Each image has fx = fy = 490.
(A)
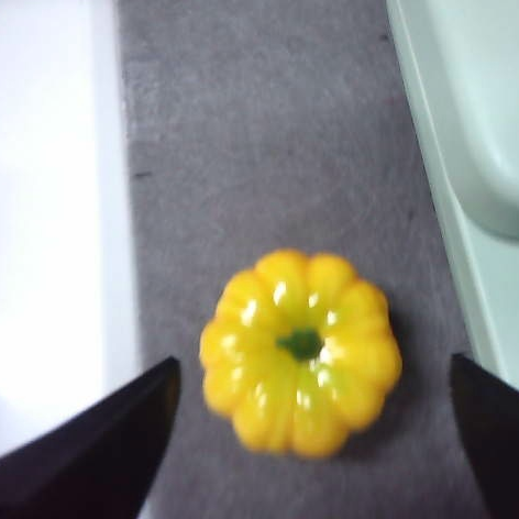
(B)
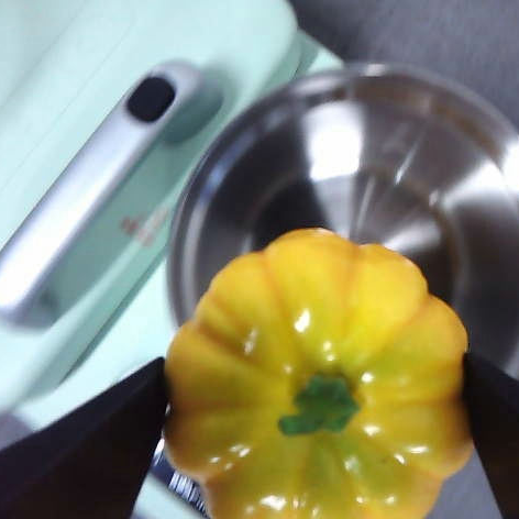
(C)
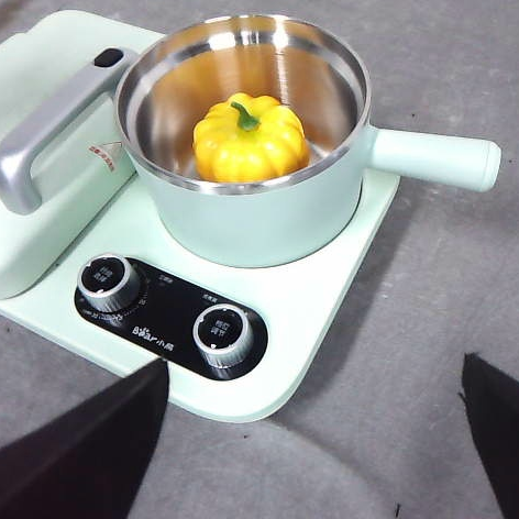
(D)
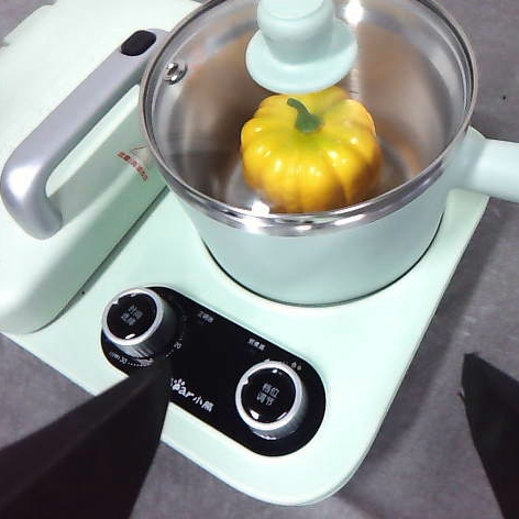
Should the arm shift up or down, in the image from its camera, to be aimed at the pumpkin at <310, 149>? Up.
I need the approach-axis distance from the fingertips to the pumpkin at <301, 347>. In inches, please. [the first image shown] 2.3 inches.
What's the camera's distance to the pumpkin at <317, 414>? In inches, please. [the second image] 3.8 inches.
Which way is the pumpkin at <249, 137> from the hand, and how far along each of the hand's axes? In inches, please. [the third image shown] Left: 1.7 inches, up: 1.0 inches and forward: 9.2 inches.
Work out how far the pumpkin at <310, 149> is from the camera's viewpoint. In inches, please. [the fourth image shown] 10.3 inches.
